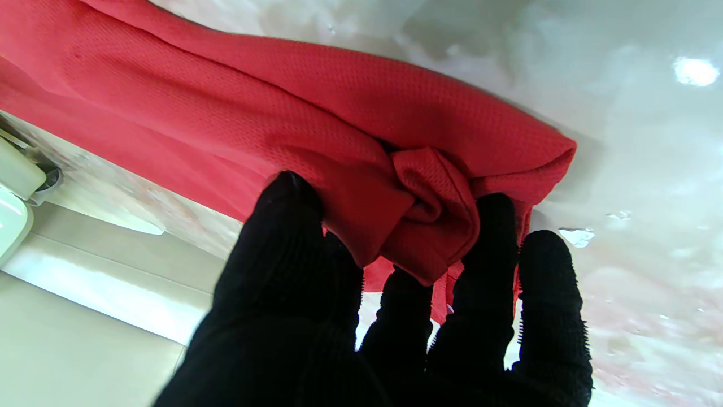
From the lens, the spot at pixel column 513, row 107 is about 0.10m away.
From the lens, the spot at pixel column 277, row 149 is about 0.11m away.
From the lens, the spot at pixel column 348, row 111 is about 0.11m away.
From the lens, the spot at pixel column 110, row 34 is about 0.13m away.
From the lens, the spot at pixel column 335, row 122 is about 0.11m away.
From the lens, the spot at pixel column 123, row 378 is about 0.49m away.
